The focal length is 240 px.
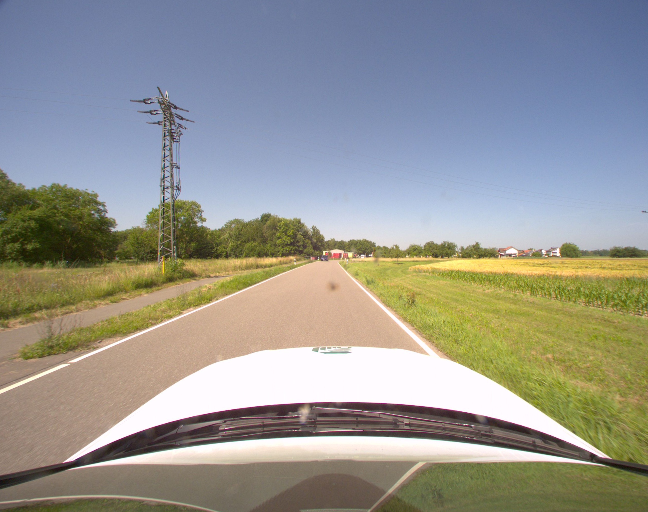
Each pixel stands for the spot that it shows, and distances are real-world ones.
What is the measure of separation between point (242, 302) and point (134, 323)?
2924 millimetres

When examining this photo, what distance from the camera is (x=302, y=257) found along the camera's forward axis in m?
70.6

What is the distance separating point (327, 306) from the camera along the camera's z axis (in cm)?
719

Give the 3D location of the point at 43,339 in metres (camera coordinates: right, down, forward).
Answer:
(-5.74, 1.69, 4.87)

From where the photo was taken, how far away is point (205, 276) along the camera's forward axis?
2114 centimetres

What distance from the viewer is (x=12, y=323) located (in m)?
6.34

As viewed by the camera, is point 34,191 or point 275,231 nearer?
point 34,191

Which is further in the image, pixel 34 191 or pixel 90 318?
pixel 34 191

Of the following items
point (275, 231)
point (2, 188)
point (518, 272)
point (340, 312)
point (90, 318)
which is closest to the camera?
point (340, 312)

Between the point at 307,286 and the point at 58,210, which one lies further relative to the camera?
the point at 58,210

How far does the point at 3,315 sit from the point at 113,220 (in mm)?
44053

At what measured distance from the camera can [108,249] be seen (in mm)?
43362

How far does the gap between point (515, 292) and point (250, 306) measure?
1403 cm

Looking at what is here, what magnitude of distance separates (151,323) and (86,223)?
4447cm

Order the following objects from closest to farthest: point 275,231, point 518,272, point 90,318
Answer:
point 90,318, point 518,272, point 275,231

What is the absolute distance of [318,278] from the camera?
621 inches

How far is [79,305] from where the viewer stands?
843 cm

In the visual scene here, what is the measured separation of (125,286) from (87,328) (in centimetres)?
803

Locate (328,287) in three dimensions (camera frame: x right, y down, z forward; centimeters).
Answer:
(1, 155, 1137)

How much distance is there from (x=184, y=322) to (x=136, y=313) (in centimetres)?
206

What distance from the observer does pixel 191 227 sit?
2553 inches

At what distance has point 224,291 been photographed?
1015cm

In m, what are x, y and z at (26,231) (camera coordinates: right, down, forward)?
(-36.35, -2.76, 29.14)
